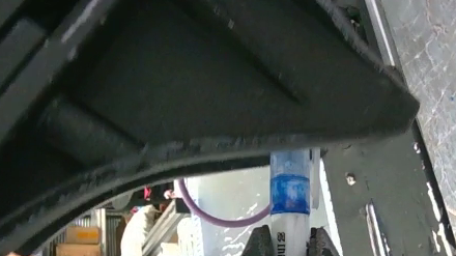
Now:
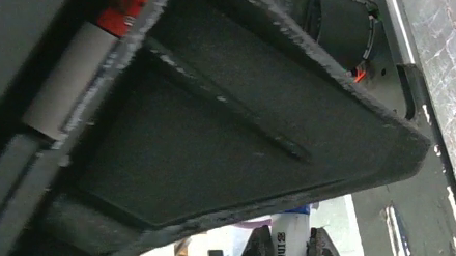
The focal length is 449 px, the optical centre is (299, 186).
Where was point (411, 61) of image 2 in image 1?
[392, 64]
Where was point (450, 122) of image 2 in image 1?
[429, 121]
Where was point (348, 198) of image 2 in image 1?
[327, 198]
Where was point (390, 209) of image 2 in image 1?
[369, 207]
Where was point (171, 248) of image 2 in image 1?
out of view
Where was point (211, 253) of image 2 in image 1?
out of view
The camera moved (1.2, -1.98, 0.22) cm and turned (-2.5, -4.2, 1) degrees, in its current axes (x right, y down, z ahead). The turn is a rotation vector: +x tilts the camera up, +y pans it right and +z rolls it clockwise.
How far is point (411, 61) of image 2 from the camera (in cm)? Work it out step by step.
Match in image 1: (392, 64)
Lens distortion: small
With the camera's turn undone = (392, 64) rotated by (2.5, 4.2, -1) degrees = (426, 38)
Parallax in y = 38 - 61 = -23 px
Pixels from centre = 38 - 186 = -148 px
Depth = (focal length · move down - pixels from centre · move ahead) / parallax = (449 · (-1.98) - (-148) · 0.22) / (-23) = (-889.02 - (-32.56)) / (-23) = -856.46 / (-23) = 37.2 cm
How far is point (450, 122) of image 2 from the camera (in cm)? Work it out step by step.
Match in image 1: (429, 121)
Lens distortion: small
With the camera's turn undone = (429, 121) rotated by (2.5, 4.2, -1) degrees = (465, 96)
Parallax in y = 96 - 122 = -26 px
Pixels from centre = 96 - 186 = -90 px
Depth = (focal length · move down - pixels from centre · move ahead) / parallax = (449 · (-1.98) - (-90) · 0.22) / (-26) = (-889.02 - (-19.8)) / (-26) = -869.22 / (-26) = 33.4 cm
